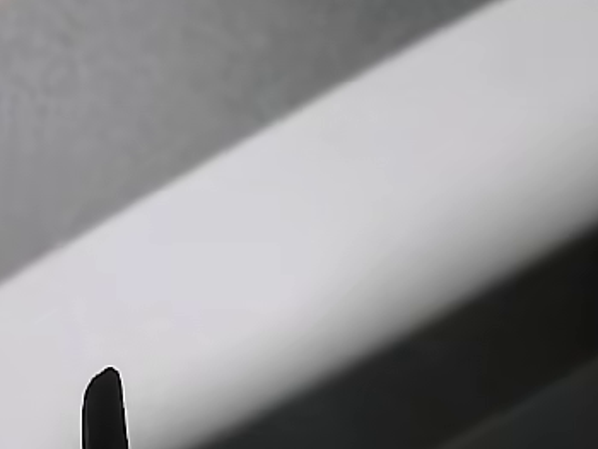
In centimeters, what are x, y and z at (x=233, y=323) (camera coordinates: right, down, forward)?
(-1.7, 2.6, 31.2)

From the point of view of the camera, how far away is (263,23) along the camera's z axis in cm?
26.6

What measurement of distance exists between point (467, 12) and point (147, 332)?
116 millimetres

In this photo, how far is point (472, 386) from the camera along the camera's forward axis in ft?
1.144

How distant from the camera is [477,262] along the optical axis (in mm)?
323

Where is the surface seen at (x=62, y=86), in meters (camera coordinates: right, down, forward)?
(-0.053, -0.032, 0.261)

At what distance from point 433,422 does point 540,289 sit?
51mm

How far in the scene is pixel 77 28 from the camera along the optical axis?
0.254 meters

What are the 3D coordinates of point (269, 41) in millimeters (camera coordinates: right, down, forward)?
(-7, -42, 270)

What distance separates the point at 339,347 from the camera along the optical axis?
0.326m

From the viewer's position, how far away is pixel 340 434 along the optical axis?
34.2cm

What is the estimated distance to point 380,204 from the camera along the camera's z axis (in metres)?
0.304

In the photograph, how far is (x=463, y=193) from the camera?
12.19 inches

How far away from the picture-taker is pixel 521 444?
0.975ft

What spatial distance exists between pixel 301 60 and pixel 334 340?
8.6cm

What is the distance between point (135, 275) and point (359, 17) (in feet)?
0.281

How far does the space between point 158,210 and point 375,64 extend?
6.4cm

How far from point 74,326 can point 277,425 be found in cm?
7.1
